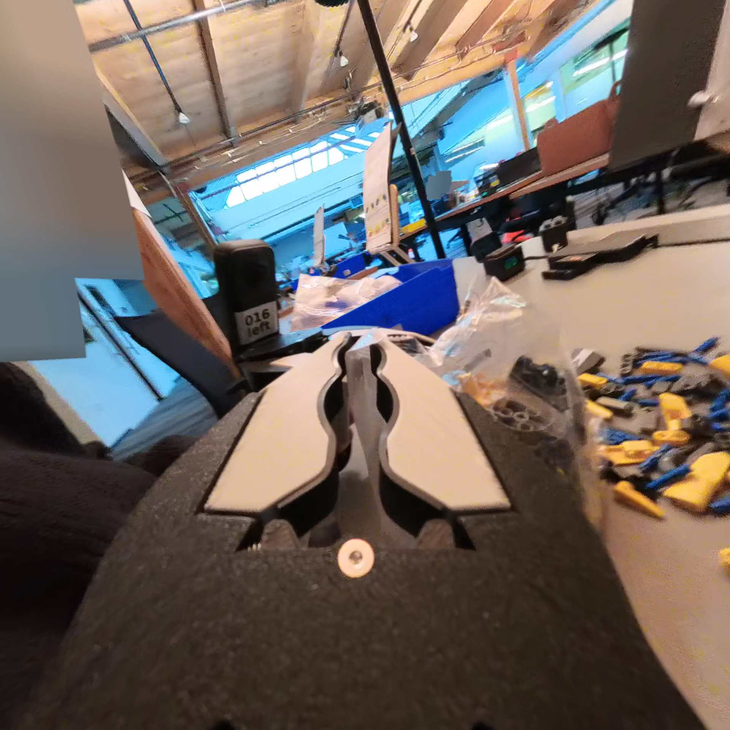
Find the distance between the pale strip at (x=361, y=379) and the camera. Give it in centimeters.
13.3 cm
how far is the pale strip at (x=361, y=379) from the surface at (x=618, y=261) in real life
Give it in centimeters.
54.8 cm
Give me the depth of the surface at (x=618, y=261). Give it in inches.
18.7 in
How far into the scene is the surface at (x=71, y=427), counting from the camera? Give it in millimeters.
3255 mm
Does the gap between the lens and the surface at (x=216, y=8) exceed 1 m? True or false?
true
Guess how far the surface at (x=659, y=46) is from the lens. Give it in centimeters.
32.0 cm
